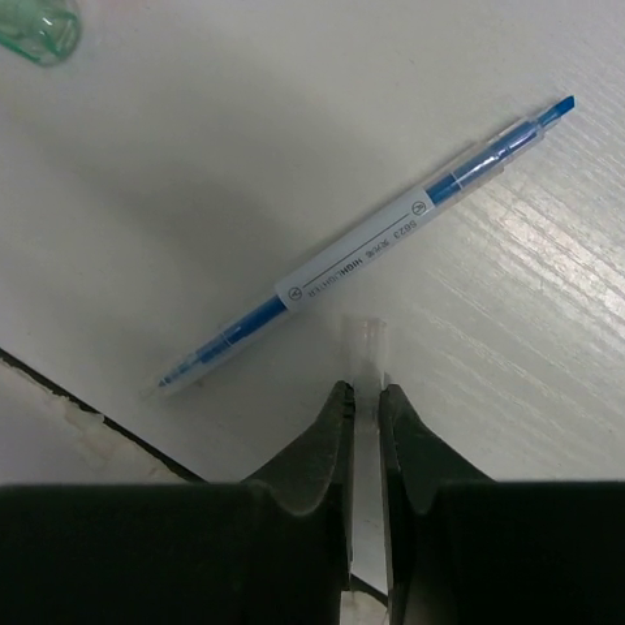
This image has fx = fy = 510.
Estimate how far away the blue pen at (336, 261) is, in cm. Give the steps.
Real size ≈ 14.3 cm
Edges: (149, 390), (573, 100)
Size in the image = √((573 - 149)² + (390 - 100)²) = 514 px
Distance from the camera = focal length × real size / size in the image = 510 × 14.3 / 514 = 14.2 cm
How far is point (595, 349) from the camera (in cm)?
14.5
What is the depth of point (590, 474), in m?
0.15
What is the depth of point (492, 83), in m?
0.13
